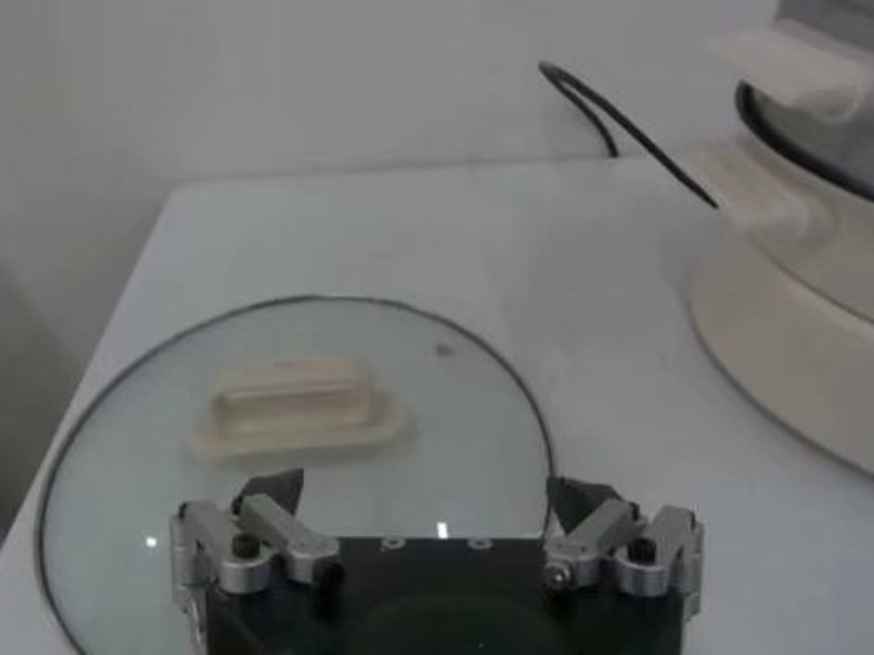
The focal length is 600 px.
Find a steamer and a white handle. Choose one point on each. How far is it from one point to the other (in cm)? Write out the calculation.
Steamer: pixel (867, 167), depth: about 26.5 cm
White handle: pixel (297, 407), depth: about 30.8 cm
Difference in the image plane: about 28.3 cm
Depth difference = 30.8 - 26.5 = 4.3 cm
Total distance = sqrt(difference in the image plane^2 + depth difference^2) = sqrt(28.3^2 + 4.3^2) = 28.6 cm
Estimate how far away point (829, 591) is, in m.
0.279
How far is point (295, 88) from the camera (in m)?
0.550
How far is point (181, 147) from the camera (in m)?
0.573
